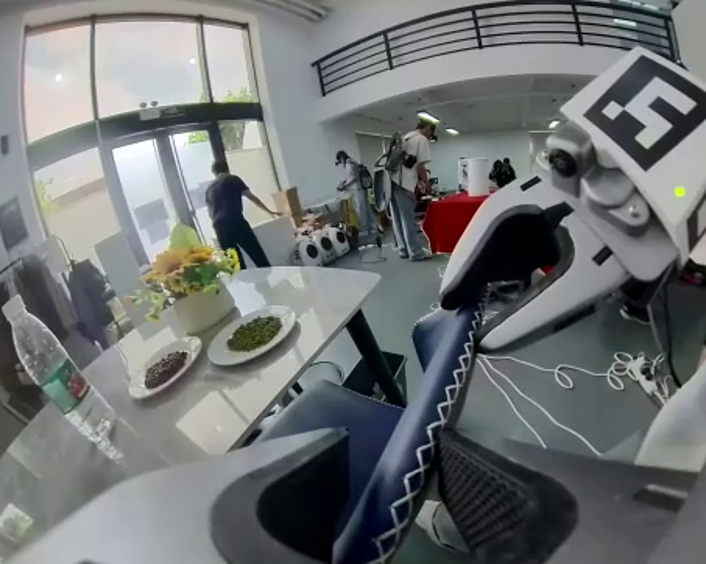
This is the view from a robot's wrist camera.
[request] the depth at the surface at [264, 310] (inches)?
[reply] About 17.2 inches.
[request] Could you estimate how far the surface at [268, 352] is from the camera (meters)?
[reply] Looks like 0.330 meters.
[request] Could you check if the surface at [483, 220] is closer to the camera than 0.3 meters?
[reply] yep
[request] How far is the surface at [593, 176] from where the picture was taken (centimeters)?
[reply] The depth is 8.1 centimeters.
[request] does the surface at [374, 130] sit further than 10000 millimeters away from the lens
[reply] nope
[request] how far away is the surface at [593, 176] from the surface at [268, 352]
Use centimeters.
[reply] approx 38.6 centimeters
